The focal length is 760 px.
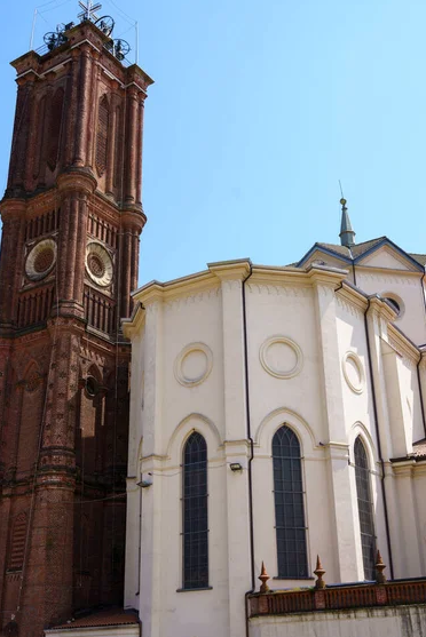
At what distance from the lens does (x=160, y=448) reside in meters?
28.0

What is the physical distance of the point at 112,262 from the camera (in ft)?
140

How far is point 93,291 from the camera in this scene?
40.5 metres

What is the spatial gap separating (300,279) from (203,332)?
4.22 meters

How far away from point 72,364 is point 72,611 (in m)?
11.0

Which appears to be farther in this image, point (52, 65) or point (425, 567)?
point (52, 65)

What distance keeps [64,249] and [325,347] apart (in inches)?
668

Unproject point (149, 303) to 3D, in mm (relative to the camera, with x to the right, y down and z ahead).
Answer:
(-2517, -590, 30136)

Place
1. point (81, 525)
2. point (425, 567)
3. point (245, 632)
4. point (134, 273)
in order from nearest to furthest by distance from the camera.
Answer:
point (245, 632) → point (425, 567) → point (81, 525) → point (134, 273)

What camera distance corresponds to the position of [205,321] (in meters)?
28.8

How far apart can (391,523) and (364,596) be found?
792 centimetres

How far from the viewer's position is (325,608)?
21641mm

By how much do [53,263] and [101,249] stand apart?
3016 mm

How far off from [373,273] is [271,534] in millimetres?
19128

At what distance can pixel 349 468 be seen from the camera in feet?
88.7

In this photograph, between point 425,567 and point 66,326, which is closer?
point 425,567

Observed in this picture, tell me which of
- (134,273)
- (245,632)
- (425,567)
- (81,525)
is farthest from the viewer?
(134,273)

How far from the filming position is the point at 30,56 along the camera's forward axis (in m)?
47.4

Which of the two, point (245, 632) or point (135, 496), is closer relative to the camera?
point (245, 632)

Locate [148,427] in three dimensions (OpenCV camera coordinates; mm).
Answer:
(-2400, 4036, 28275)

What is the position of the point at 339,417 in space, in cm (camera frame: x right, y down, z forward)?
(454, 357, 2729)

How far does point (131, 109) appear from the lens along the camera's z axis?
47499mm

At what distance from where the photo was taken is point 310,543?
25.6 m
